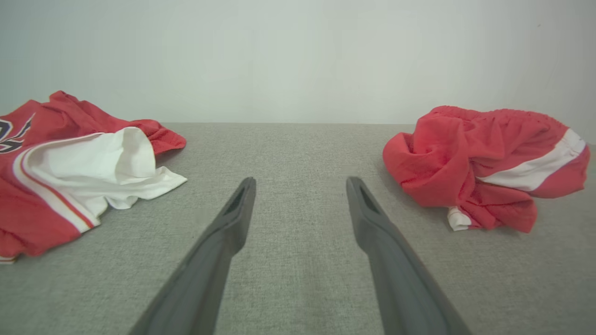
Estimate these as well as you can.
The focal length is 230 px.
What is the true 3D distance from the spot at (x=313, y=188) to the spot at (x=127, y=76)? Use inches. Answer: Straight line: 20.6 in.
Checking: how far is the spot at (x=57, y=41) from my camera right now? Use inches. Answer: The spot at (x=57, y=41) sits about 16.7 in away.
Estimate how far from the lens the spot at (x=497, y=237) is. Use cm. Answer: Around 19.6 cm.
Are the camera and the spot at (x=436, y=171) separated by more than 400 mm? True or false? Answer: false
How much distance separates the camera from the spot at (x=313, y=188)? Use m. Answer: Roughly 0.235 m.
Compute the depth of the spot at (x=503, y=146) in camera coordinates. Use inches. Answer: 7.4 in, roughly.
